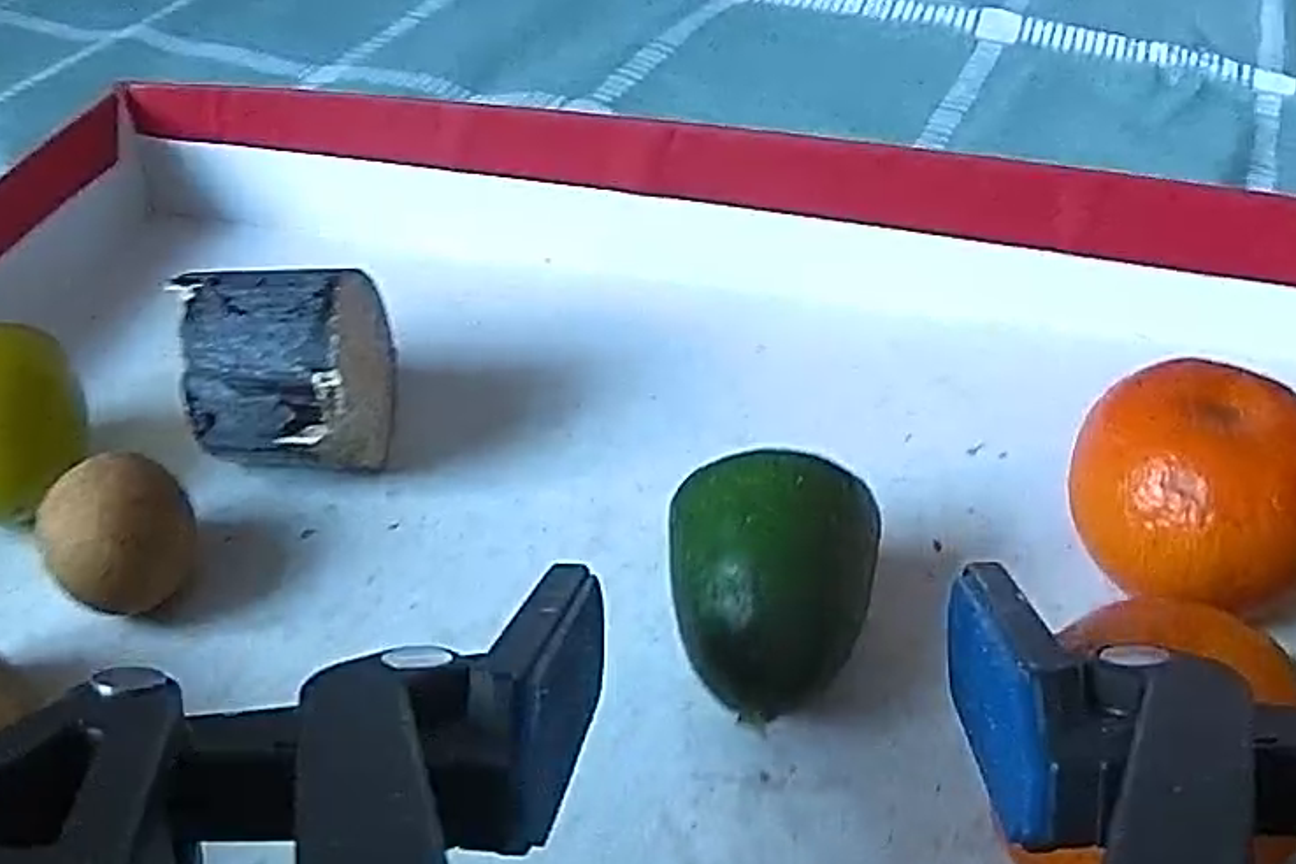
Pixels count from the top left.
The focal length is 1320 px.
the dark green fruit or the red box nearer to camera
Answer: The dark green fruit.
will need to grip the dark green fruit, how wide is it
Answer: ~0.028 meters.
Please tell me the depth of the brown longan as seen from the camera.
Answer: ~0.176 meters.
